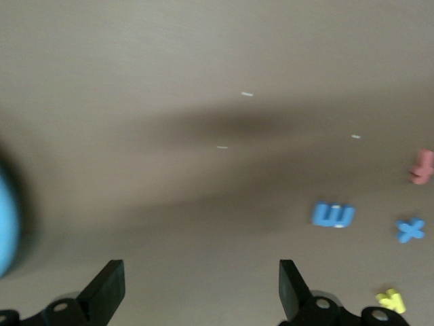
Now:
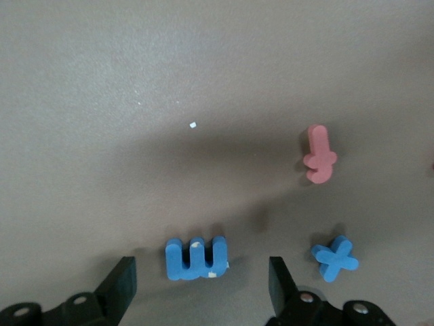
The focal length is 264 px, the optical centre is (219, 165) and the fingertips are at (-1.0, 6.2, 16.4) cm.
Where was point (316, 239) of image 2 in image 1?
[400, 216]
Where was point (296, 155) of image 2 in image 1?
[406, 163]
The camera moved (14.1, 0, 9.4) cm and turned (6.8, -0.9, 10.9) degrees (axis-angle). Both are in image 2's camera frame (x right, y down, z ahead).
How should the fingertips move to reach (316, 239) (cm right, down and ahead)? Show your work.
In image 1: (400, 216)
Lens distortion: small
With the camera's turn undone = (400, 216) rotated by (-6.8, 0.9, -10.9) degrees = (420, 213)
Disparity in x = 420 - 316 = 104 px
Pixels from centre = 420 - 219 = 201 px
Depth = (focal length * move right - pixels from centre * move ahead) / disparity = (264 * 14.1 - 201 * 9.4) / 104 = (3722.4 - 1889.4) / 104 = 1833 / 104 = 17.6 cm
Right of the camera = (x - centre x) * depth / focal length = (316 - 219) * 17.6 / 264 = 6.5 cm
Down from the camera = (y - centre y) * depth / focal length = (239 - 165) * 17.6 / 264 = 4.9 cm
From the fingertips = (right, down, depth) - fingertips = (6.5, 4.9, 17.6) - (-1.0, 6.2, 16.4) = (7.5, -1.3, 1.2) cm
If I closed now, would that point be between the fingertips? no
